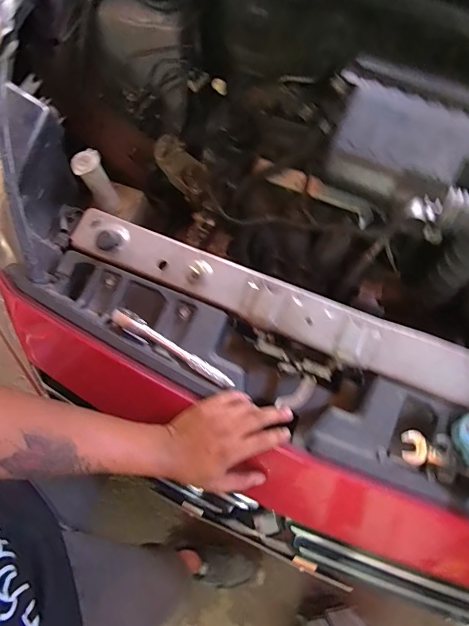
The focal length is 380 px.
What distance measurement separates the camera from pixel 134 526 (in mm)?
1146

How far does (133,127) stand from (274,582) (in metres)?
1.244

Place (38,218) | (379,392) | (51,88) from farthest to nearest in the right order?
(51,88) → (38,218) → (379,392)

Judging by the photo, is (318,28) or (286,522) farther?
(318,28)

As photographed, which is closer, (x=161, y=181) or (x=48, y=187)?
(x=48, y=187)

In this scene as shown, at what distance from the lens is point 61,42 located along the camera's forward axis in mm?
698

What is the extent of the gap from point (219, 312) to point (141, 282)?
0.125 metres

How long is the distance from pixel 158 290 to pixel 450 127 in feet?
1.522

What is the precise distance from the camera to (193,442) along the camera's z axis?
44.2 cm

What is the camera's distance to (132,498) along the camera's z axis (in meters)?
1.174

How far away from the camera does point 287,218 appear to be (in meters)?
0.615

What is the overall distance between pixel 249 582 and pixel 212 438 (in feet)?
2.933

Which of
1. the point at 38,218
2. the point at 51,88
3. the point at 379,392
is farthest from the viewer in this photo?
the point at 51,88

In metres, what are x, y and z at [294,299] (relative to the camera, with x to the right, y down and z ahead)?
(0.087, -0.020, 0.546)

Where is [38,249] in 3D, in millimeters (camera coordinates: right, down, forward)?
(-296, -96, 575)

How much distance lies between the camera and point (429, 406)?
0.504 meters

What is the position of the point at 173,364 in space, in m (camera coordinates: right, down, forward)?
(-0.084, 0.071, 0.525)

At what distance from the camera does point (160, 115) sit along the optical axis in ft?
2.762

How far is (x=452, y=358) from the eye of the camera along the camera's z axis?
513 millimetres

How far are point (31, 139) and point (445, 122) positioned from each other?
0.615 metres

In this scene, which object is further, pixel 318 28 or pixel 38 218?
pixel 318 28

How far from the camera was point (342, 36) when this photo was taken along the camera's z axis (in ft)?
2.603

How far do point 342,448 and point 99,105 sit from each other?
0.826m
